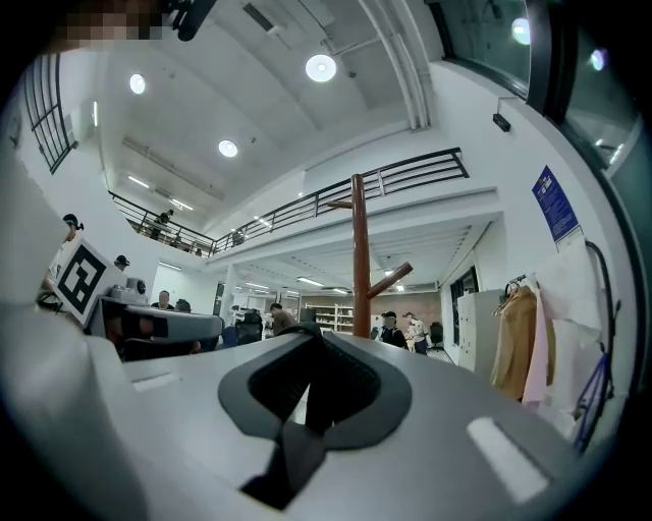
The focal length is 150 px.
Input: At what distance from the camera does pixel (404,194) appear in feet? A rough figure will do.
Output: It's roughly 6 feet from the lens.
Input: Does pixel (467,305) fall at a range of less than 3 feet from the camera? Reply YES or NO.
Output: NO
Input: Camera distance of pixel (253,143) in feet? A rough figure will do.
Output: It's roughly 12 feet from the lens.
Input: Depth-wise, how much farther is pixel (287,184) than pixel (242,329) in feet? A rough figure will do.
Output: 7 feet farther.
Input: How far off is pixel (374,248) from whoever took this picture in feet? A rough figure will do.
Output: Approximately 10 feet.
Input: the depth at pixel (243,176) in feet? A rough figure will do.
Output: Approximately 15 feet.
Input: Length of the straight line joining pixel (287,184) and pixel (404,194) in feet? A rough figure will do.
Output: The distance is about 12 feet.
